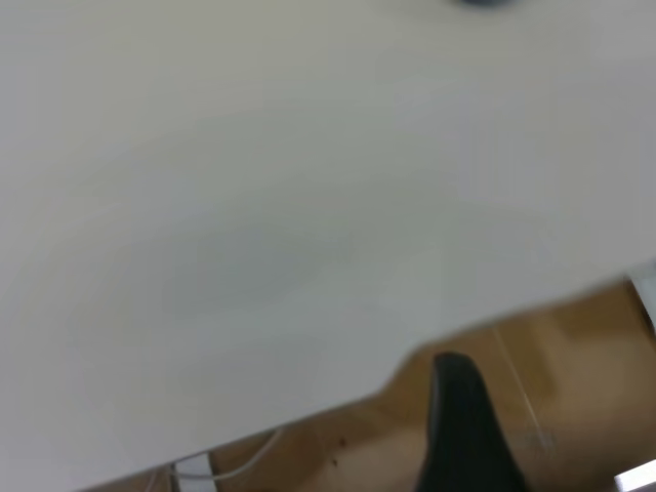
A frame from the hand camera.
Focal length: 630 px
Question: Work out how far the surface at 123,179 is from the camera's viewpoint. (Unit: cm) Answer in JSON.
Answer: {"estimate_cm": 49.2}

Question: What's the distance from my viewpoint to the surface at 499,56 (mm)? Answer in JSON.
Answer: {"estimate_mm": 534}

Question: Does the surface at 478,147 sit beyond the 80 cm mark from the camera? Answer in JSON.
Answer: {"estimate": false}

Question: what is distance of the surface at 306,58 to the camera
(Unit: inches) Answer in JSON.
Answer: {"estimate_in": 20.9}

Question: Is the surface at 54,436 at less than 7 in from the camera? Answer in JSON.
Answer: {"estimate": false}

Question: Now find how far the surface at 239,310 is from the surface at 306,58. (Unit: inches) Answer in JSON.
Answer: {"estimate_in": 8.8}

